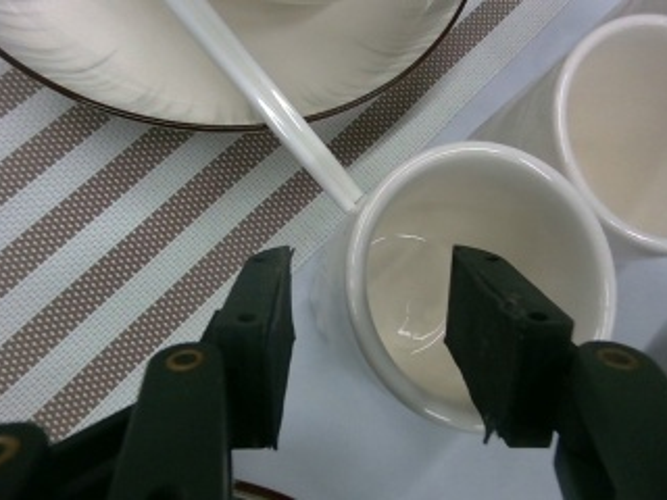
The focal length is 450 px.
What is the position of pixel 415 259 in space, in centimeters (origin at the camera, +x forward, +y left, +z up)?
(16.6, -3.0, -0.3)

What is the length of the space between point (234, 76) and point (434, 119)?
84 mm

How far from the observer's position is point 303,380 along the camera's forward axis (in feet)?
0.510

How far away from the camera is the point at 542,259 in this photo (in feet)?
0.384

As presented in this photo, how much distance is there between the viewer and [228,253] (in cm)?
15.6

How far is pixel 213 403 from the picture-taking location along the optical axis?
61 millimetres

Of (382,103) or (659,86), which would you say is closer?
(659,86)

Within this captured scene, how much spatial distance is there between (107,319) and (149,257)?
0.024 metres

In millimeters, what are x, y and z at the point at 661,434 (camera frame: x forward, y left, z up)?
(53, -39, -22)

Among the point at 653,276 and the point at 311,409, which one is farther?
the point at 653,276

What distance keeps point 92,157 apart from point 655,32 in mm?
172

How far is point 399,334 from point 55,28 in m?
0.153

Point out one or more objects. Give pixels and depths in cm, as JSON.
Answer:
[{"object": "striped mat", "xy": [51, 209], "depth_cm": 14.8}]

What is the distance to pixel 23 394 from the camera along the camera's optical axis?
13.9 cm

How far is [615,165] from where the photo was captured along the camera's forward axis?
154 millimetres

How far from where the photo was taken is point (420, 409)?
0.305 ft

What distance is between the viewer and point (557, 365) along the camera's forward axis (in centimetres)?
6.9
